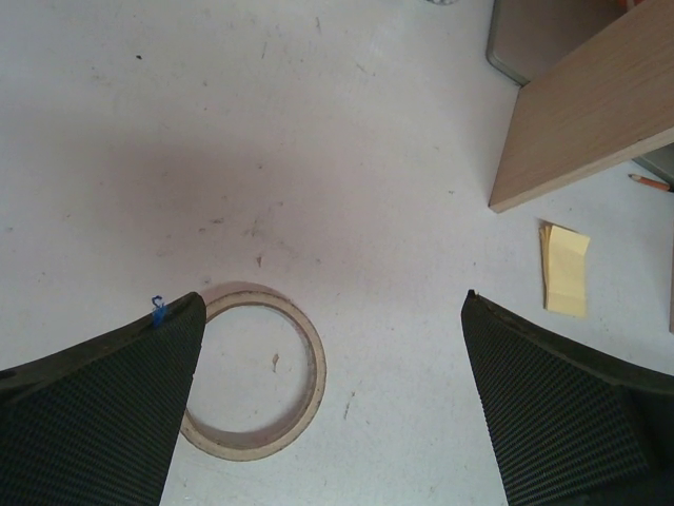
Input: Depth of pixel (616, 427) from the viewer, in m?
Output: 0.069 metres
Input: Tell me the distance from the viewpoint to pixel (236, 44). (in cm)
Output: 28.9 centimetres
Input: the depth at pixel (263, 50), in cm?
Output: 29.7 centimetres
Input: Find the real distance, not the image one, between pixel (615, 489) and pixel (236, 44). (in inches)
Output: 12.2 inches
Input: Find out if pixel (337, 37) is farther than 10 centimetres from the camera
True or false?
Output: True
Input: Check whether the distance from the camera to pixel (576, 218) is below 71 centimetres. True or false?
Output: True
